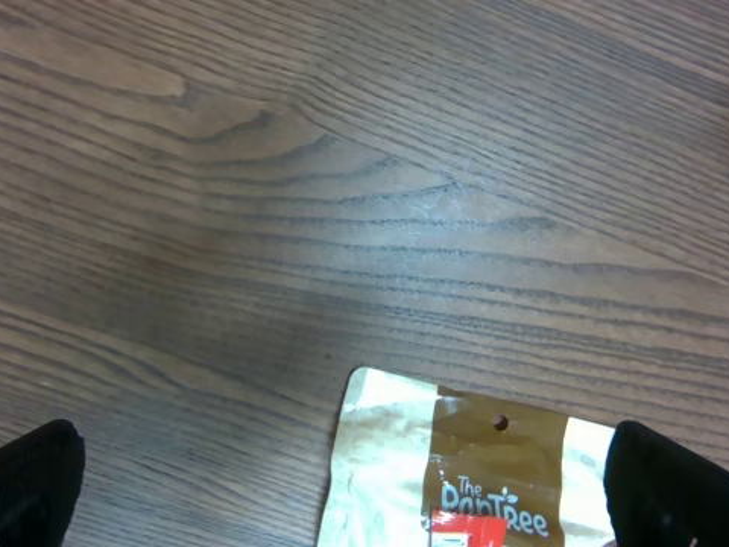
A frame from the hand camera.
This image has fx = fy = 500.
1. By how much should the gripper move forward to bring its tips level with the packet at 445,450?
Looks like 11.2 cm.
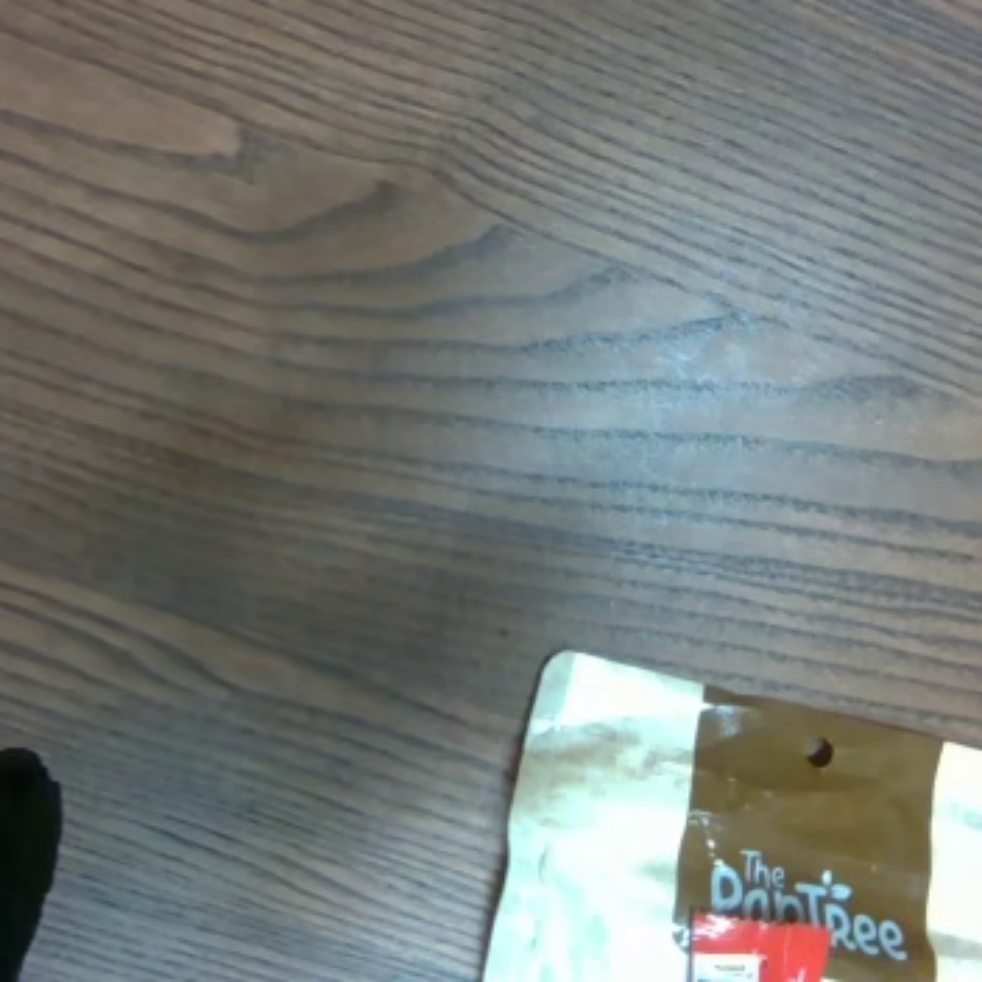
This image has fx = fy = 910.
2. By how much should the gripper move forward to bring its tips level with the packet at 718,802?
Looks like 11.2 cm.
